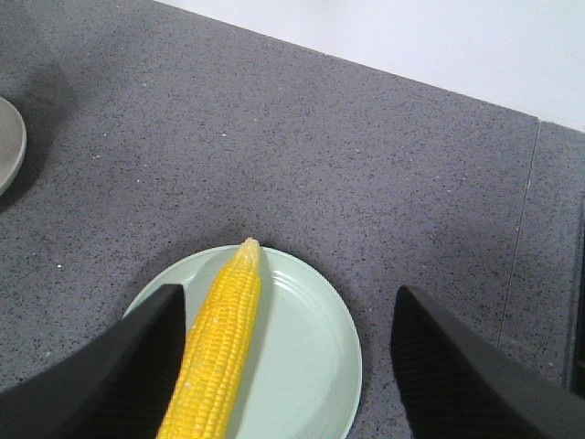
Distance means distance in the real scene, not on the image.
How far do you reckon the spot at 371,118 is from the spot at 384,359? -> The 3D distance between the spot at 371,118 and the spot at 384,359 comes to 11 inches.
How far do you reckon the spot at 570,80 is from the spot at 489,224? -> The 3D distance between the spot at 570,80 and the spot at 489,224 comes to 7 inches.
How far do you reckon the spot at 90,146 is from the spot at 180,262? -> The 3D distance between the spot at 90,146 and the spot at 180,262 comes to 8 inches.
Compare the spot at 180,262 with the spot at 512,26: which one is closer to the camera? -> Comparing the spot at 180,262 with the spot at 512,26, the nearer to the camera is the spot at 180,262.
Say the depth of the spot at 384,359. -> The distance from the camera to the spot at 384,359 is 14 inches.
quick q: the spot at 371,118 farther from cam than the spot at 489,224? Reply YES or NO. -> YES.
